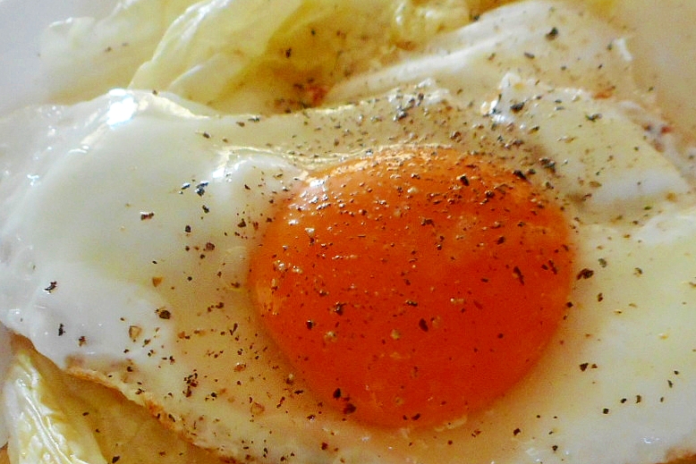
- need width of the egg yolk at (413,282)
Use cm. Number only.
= 4.1
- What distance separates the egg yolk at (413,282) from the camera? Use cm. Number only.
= 12.6
